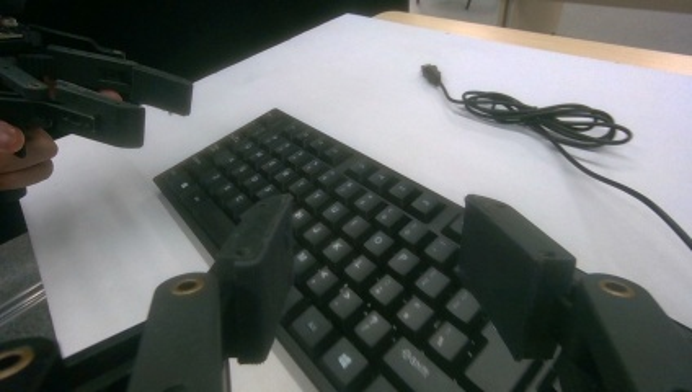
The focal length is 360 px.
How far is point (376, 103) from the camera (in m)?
0.360
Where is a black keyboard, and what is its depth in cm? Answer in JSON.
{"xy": [385, 330], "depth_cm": 16.5}
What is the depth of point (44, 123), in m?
0.182
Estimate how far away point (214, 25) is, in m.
0.489
